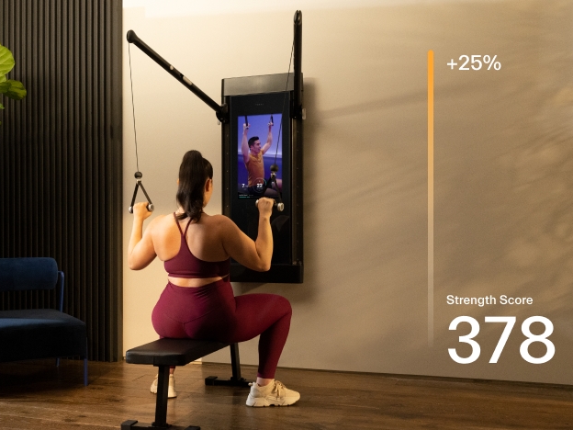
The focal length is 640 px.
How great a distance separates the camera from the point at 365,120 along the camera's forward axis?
4.12m

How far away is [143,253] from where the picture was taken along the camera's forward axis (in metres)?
3.18

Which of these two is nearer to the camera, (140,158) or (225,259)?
(225,259)

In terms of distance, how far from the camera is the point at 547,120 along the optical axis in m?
3.80

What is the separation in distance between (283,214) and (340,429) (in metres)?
1.56

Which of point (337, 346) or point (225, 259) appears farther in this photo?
point (337, 346)

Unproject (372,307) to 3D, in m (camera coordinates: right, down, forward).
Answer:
(0.55, 0.59, 4.11)

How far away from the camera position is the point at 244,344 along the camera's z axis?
4.39 metres

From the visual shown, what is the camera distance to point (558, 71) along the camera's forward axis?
149 inches

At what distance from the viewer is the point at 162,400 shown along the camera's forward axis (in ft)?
9.22

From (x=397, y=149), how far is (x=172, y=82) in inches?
65.4

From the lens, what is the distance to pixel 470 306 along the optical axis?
12.9 ft

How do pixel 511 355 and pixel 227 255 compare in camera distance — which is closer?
pixel 227 255

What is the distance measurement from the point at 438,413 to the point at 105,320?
2457 mm

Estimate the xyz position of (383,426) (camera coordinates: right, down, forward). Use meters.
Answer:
(0.46, 1.00, 3.04)

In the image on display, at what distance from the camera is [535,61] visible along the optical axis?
3.82m

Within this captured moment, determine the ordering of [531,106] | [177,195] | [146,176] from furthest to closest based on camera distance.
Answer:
[146,176] → [531,106] → [177,195]

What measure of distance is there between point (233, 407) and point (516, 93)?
8.06 ft

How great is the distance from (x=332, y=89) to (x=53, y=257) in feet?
7.71

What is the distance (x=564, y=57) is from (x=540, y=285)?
136 cm

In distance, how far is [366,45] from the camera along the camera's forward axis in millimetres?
4128

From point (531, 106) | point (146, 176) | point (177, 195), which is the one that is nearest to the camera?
point (177, 195)

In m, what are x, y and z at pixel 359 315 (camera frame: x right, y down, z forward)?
(0.47, 0.65, 4.13)
